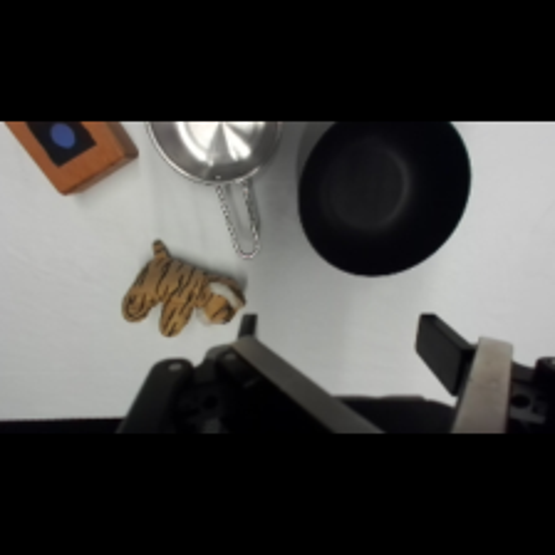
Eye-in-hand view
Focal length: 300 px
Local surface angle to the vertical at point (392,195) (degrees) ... 88°
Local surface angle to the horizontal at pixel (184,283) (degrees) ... 36°
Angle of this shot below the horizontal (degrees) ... 70°
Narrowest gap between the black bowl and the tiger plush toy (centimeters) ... 10.3 centimeters
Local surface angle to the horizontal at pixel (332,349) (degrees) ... 0°
